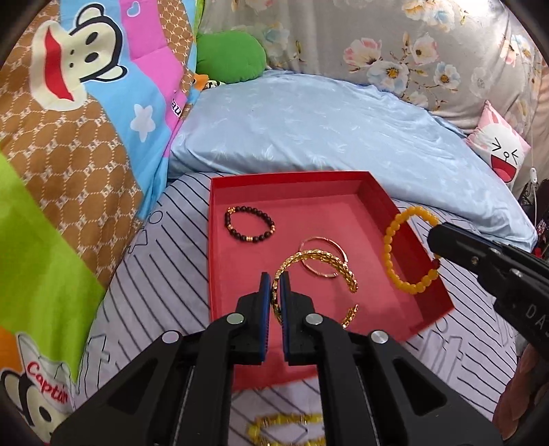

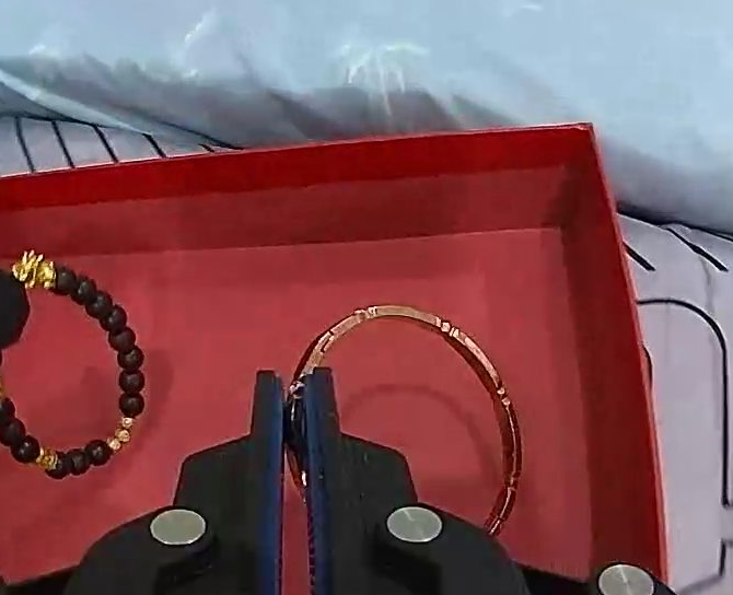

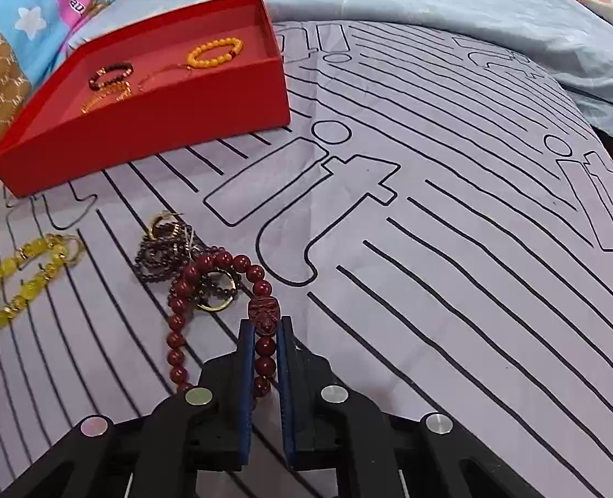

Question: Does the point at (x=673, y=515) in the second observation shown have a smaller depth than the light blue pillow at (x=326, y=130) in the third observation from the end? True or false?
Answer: true

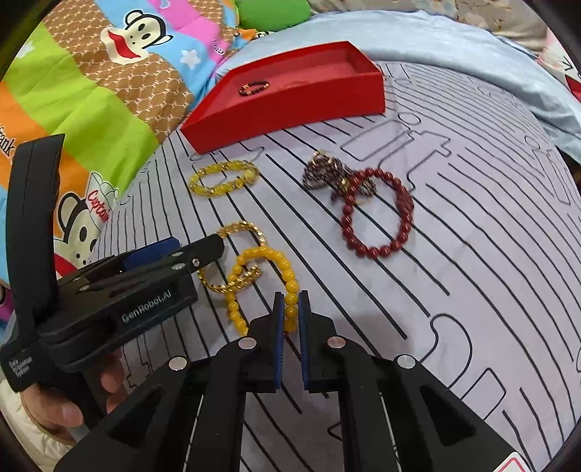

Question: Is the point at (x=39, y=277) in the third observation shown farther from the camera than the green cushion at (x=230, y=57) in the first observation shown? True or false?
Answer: false

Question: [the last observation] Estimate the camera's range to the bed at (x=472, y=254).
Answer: 0.114m

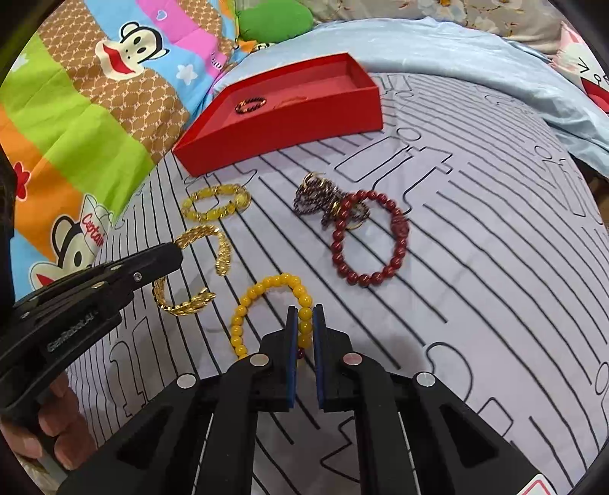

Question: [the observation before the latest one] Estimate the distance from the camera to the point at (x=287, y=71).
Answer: 0.344m

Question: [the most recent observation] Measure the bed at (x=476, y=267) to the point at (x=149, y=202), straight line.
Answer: 0.385m

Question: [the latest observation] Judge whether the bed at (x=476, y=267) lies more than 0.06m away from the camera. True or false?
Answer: true

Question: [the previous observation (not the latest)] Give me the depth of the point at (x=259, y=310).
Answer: 0.144m

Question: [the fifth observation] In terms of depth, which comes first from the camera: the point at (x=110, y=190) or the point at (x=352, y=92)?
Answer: the point at (x=352, y=92)

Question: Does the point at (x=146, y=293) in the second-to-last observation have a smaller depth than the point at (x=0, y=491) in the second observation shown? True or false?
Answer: true

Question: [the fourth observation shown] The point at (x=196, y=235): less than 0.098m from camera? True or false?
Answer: false

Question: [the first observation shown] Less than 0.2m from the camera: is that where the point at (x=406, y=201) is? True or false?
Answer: false

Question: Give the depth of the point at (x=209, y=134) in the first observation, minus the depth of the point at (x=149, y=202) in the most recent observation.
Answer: 0.083m

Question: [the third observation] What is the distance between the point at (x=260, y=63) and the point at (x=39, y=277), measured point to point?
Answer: 0.188m

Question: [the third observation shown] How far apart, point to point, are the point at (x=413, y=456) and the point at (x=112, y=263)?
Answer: 0.171m

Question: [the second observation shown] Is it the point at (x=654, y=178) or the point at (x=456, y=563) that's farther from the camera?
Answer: the point at (x=654, y=178)

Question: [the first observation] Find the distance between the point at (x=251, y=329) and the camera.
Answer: 0.077m

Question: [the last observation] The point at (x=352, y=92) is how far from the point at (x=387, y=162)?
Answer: 0.076m

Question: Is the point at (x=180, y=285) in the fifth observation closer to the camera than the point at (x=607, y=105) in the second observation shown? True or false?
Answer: true

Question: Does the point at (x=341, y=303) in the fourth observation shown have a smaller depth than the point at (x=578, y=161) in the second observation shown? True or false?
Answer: true

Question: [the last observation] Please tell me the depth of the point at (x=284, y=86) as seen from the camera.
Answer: 0.357m

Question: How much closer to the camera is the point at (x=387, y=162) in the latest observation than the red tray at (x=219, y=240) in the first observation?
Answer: 0.068m

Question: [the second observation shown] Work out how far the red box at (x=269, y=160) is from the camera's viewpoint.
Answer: 0.206m

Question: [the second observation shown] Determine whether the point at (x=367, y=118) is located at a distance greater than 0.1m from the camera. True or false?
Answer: true

